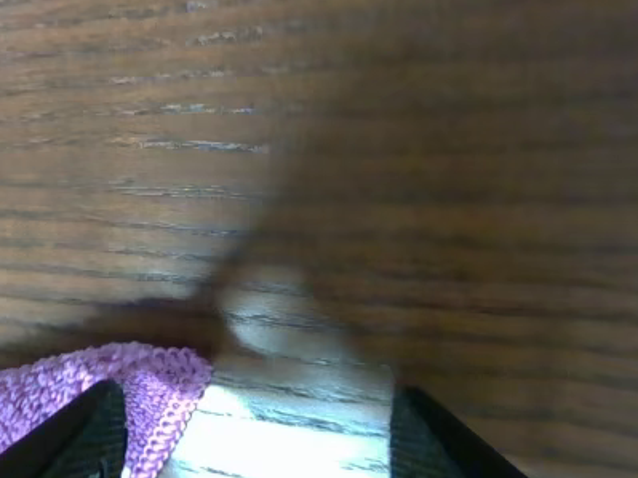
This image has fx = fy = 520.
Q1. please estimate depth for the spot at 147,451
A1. Approximately 4.1 inches

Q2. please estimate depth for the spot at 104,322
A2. Approximately 4.4 inches

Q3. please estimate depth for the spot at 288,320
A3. Approximately 4.1 inches

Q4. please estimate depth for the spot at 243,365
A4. Approximately 4.2 inches

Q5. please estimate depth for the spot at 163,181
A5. Approximately 4.1 inches

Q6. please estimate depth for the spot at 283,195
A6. Approximately 3.9 inches

